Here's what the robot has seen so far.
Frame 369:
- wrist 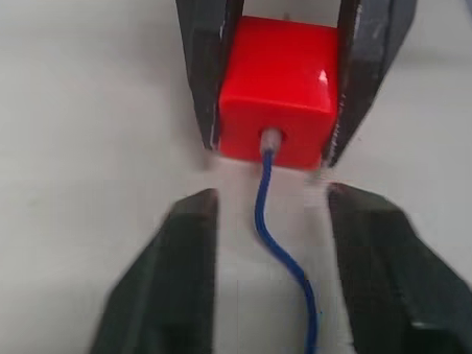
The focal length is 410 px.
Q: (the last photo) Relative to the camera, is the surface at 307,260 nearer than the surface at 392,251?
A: no
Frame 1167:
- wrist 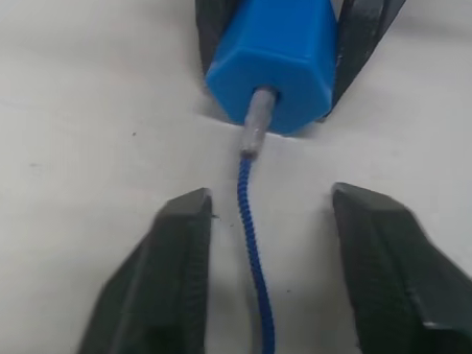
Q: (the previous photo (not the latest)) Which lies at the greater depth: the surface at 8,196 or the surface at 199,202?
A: the surface at 8,196
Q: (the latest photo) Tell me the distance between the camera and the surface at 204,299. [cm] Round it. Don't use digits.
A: eight centimetres
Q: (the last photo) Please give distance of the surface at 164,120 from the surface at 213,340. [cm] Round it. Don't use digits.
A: six centimetres
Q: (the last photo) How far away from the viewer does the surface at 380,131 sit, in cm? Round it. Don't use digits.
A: twelve centimetres
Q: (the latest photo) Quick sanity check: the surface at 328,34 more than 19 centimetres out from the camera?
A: no
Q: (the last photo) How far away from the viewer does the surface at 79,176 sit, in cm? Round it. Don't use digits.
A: ten centimetres
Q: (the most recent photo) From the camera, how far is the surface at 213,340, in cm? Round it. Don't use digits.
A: nine centimetres
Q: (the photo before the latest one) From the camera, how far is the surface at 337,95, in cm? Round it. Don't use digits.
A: ten centimetres
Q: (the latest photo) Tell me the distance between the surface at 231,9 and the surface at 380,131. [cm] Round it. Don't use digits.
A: five centimetres
